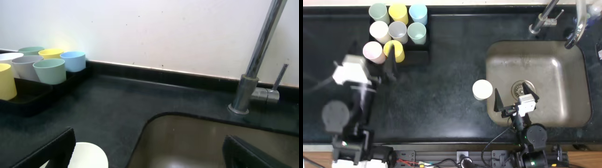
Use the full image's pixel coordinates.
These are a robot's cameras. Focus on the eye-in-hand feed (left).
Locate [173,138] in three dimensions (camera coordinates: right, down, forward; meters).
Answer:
(0.054, 0.118, 0.338)

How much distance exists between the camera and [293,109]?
0.403 meters

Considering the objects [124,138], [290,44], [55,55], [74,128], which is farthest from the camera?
[55,55]

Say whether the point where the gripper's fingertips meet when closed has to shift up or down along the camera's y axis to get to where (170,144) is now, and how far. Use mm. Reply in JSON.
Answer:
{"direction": "down", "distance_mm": 96}

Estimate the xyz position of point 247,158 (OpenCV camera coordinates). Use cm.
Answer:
(4.8, 3.5, 7.4)

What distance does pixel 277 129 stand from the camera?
33.6 centimetres

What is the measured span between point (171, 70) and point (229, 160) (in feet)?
1.382

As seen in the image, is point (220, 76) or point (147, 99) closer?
point (147, 99)

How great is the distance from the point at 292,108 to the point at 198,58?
0.281 metres

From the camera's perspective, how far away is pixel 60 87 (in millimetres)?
410

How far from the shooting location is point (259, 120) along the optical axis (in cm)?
36.2

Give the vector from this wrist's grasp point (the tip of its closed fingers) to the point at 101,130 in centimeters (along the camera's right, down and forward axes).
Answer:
(-9.9, 6.4, 22.2)

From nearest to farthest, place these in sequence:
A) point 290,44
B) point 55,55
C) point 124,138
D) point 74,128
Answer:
point 124,138 < point 74,128 < point 290,44 < point 55,55

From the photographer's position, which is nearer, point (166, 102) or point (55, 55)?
point (166, 102)

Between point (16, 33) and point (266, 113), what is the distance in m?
0.886

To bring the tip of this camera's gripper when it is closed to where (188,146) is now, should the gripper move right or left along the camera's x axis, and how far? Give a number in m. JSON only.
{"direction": "right", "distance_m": 0.084}

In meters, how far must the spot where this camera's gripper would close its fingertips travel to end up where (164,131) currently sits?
0.262

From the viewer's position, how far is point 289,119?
14.49 inches

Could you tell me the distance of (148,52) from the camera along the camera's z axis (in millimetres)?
494

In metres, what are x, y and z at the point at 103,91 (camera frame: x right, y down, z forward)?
(-0.135, 0.019, 0.462)

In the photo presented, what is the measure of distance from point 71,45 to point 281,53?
65.8 centimetres

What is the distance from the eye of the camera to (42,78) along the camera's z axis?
0.408 m

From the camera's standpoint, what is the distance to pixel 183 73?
484 millimetres

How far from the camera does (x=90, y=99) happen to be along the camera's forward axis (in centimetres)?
42.2

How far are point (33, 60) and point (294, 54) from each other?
0.735m

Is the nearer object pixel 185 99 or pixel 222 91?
pixel 185 99

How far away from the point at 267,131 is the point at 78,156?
39.1 centimetres
